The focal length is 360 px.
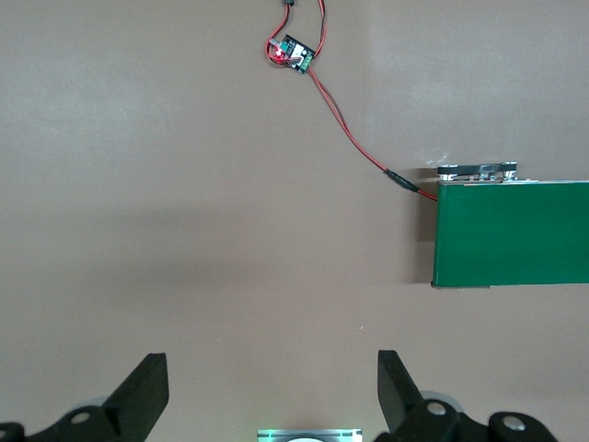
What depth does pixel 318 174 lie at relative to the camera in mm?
554

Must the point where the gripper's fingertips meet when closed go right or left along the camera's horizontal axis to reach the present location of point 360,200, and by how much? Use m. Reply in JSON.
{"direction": "right", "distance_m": 0.109}

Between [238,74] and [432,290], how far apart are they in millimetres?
461

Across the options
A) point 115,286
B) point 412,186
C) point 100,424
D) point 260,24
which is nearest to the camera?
point 100,424

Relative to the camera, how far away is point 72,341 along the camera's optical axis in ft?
2.06

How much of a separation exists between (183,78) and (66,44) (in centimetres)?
17.5

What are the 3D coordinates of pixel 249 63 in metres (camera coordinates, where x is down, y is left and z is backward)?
(-0.236, 0.069, -0.518)

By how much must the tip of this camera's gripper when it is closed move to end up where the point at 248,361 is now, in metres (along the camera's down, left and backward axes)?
(0.181, 0.076, -0.469)

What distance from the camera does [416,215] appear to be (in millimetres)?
567

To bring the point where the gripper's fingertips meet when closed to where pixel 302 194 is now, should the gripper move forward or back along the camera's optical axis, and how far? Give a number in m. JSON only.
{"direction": "forward", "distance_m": 0.398}

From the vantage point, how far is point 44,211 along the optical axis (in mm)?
574

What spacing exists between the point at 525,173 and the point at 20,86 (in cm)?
78.0

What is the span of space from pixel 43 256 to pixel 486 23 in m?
0.78

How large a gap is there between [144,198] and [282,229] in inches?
8.89

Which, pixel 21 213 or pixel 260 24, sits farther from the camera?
pixel 21 213

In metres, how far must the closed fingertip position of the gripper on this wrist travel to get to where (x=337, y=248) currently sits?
0.42

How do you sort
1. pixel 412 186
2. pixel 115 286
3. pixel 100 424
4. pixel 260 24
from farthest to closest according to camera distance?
pixel 115 286 → pixel 412 186 → pixel 260 24 → pixel 100 424

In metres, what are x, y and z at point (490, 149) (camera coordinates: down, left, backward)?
(-0.115, -0.295, -0.542)

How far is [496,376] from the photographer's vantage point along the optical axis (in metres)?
0.63

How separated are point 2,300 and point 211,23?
1.900ft

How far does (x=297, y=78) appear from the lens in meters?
0.52

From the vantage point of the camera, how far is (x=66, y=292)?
1.989ft

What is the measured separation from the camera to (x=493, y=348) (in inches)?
24.38

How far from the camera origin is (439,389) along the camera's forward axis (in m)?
0.64

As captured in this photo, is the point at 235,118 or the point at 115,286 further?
the point at 115,286

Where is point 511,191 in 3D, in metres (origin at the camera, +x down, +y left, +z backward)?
(-0.047, -0.294, -0.486)

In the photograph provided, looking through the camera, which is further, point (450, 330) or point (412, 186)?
point (450, 330)
